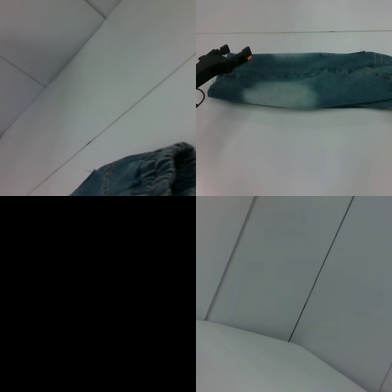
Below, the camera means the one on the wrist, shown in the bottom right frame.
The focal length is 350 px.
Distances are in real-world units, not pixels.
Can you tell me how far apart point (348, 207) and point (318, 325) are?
0.424 m

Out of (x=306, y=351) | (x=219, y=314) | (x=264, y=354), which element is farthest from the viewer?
(x=306, y=351)

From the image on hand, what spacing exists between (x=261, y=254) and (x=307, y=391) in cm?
46.7

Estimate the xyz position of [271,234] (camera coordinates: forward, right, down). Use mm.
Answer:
(1060, -67, -181)

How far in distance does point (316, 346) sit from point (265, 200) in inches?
19.87

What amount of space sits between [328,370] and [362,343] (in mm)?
133

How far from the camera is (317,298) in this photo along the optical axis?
4.029ft

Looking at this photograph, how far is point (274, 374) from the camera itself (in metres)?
0.778

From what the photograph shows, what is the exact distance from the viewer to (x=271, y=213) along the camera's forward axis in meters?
1.038

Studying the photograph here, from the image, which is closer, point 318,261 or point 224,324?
point 224,324

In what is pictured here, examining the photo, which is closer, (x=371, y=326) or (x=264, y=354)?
(x=264, y=354)

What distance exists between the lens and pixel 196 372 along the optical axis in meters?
0.592

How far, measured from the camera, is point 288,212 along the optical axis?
107.3cm

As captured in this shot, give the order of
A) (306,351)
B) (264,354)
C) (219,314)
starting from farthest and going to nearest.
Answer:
1. (306,351)
2. (219,314)
3. (264,354)

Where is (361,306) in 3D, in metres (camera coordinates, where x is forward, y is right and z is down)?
(1.113, 0.210, 0.041)

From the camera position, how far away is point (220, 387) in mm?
577

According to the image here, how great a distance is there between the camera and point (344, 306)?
3.791 ft

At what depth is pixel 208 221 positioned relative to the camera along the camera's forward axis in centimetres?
92.3

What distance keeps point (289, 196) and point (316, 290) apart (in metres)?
0.346

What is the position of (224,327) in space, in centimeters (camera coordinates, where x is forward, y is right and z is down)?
(101.4, -20.5, 9.9)

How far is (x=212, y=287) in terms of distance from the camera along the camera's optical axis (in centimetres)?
98.3

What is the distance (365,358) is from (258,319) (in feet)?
1.146
